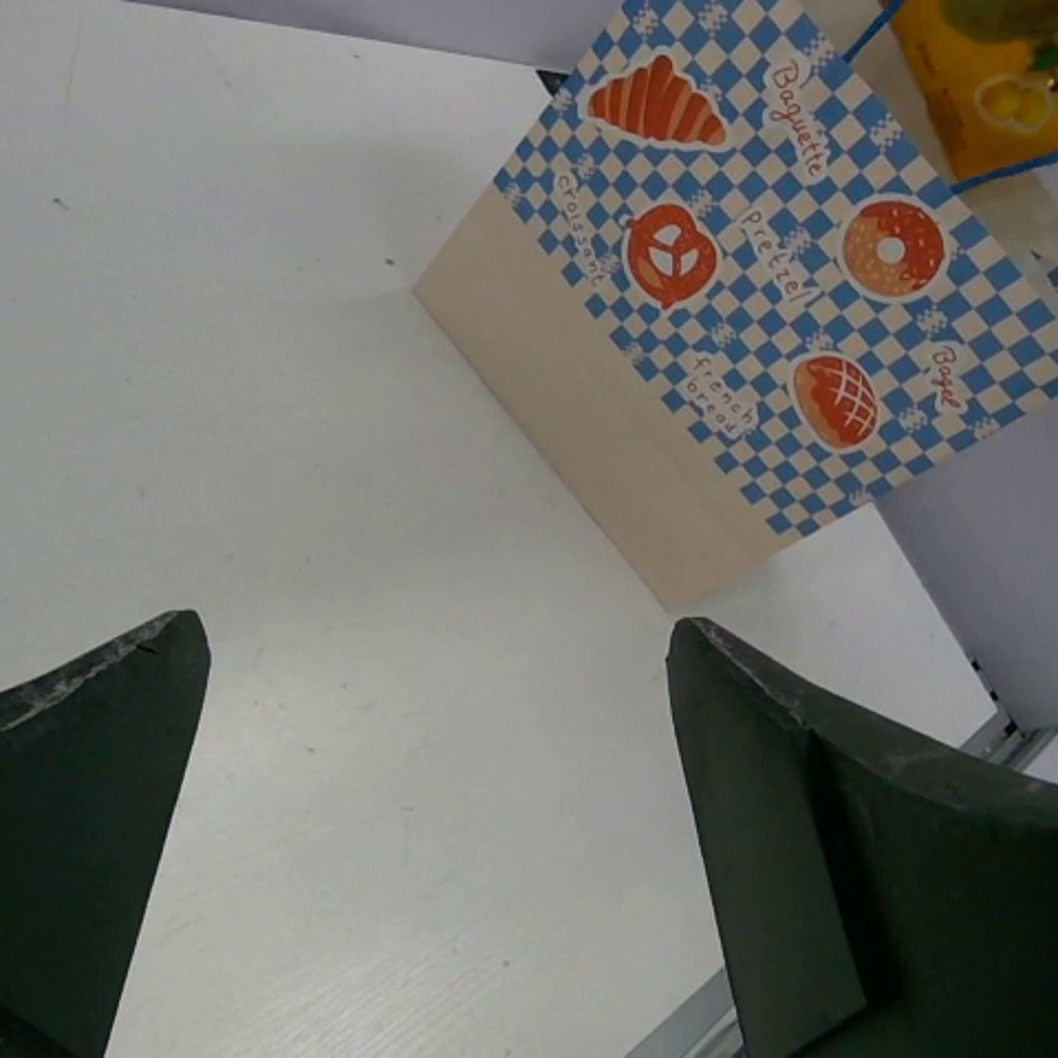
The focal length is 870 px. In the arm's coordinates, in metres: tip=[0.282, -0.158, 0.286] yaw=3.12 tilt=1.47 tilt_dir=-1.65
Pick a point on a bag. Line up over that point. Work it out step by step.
Bag: at (717, 285)
Spot straight below the gripper: (118, 890)
Error right in the picture ≈ 0.207 m
Error up in the picture ≈ 0.292 m
Picture right, in the arm's axes = (cos(yaw), sin(yaw)) = (cos(3.12), sin(3.12)) = (-1.000, 0.022)
Picture up, in the arm's axes = (-sin(yaw), cos(yaw)) = (-0.022, -1.000)
Move = error right * picture right + error up * picture up = 0.207 * (-1.000, 0.022) + 0.292 * (-0.022, -1.000) = (-0.213, -0.287) m
New position = tip + move = (0.282, -0.158) + (-0.213, -0.287) = (0.069, -0.445) m
Length of the move = sqrt((-0.213)^2 + (-0.287)^2) = 0.357 m
Lined up before the move (within 0.02 m)? 0.357 >= 0.02, so no
